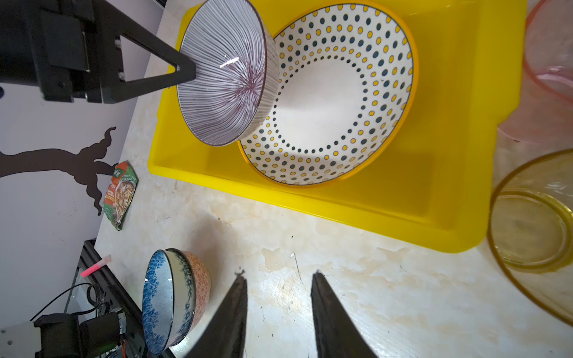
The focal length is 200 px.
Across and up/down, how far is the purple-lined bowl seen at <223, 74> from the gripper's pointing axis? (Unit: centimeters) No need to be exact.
6 cm to the left, 8 cm up.
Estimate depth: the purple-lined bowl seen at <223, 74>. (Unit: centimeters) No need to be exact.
Around 22 cm.
